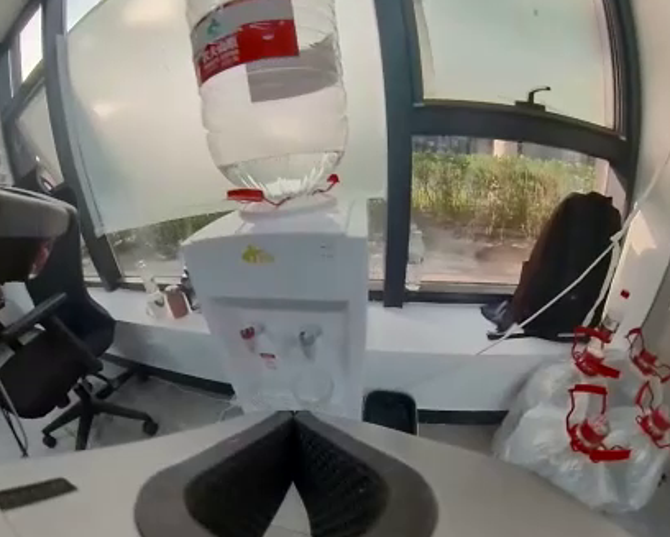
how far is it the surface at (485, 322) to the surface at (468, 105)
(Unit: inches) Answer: 29.1 in
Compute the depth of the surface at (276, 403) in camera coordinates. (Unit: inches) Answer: 20.9 in
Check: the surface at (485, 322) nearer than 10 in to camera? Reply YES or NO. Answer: NO
